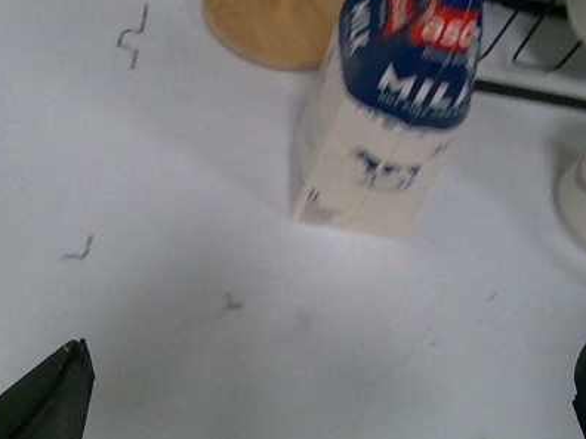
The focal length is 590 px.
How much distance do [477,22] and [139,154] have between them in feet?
0.724

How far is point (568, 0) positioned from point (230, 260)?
1.043ft

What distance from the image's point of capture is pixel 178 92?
0.409 meters

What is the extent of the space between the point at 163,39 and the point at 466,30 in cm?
26.6

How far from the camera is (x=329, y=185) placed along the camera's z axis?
331 mm

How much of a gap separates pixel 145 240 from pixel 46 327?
2.88 inches

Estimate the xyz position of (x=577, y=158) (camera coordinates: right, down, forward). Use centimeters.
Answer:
(21.7, -4.6, 45.9)

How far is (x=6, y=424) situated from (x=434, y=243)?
33.4cm

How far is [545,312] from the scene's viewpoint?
372 millimetres

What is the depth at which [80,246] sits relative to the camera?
0.328 metres

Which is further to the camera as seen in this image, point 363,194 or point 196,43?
point 196,43

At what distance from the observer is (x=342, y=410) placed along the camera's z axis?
1.012ft

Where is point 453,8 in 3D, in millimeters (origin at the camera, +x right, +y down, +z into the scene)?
(62, -81, 229)

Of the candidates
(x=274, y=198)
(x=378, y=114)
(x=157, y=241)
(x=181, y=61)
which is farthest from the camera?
(x=181, y=61)

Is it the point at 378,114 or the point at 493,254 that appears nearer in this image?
the point at 378,114

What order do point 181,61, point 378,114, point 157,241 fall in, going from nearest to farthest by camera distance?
point 378,114
point 157,241
point 181,61

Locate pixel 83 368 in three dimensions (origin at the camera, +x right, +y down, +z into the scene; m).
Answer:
(-0.034, 0.025, 0.095)

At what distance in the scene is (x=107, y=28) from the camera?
0.430m

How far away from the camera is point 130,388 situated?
11.41 inches

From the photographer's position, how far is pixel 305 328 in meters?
0.330

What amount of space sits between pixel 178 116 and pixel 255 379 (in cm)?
18.7

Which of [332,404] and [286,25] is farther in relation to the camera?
[286,25]

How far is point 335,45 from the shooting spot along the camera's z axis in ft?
1.027
